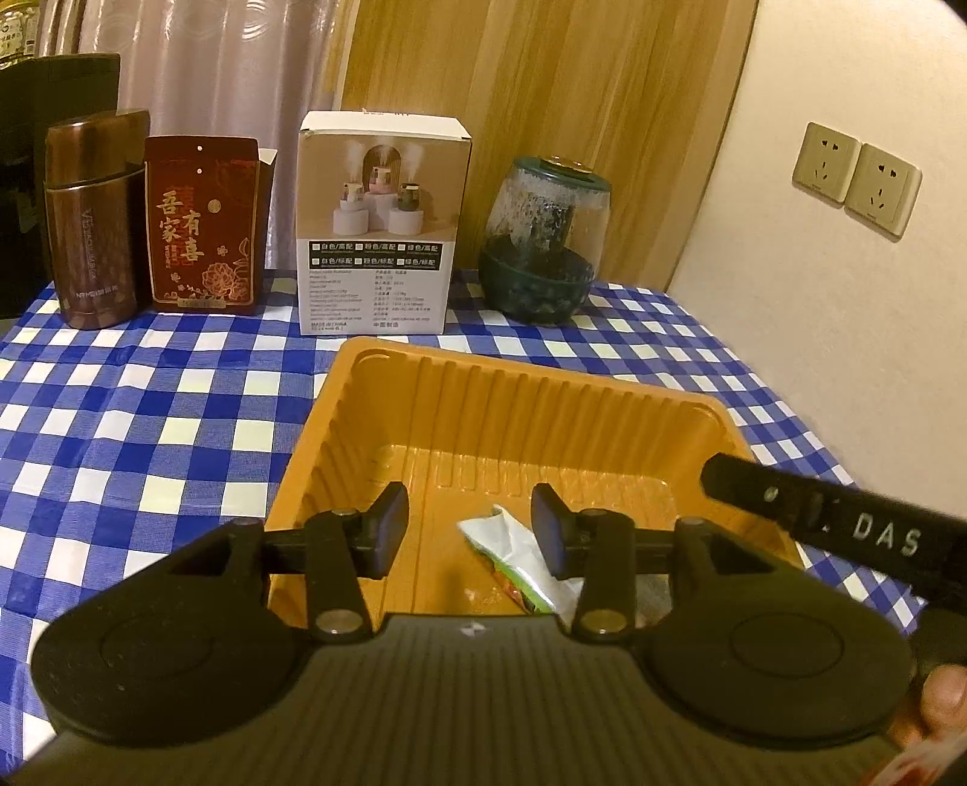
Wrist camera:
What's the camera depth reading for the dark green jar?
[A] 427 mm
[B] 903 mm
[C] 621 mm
A
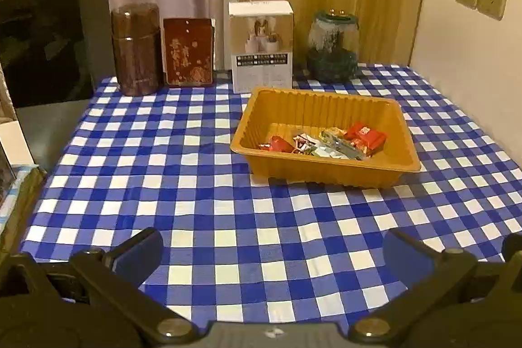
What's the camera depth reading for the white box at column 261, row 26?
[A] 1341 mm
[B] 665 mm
B
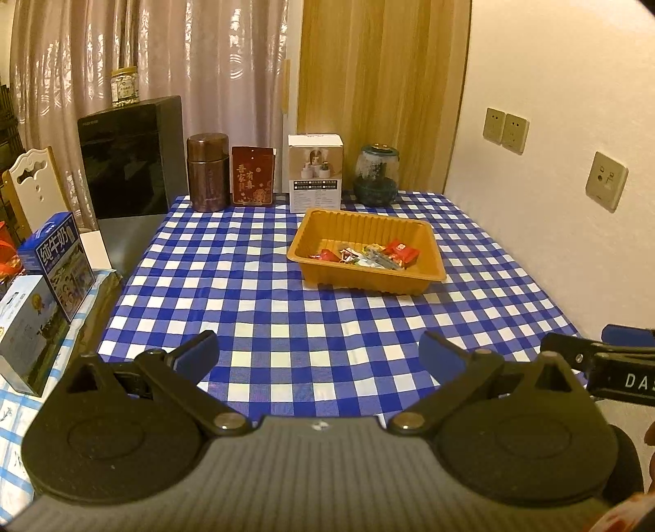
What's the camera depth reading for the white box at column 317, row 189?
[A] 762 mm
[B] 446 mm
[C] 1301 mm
A
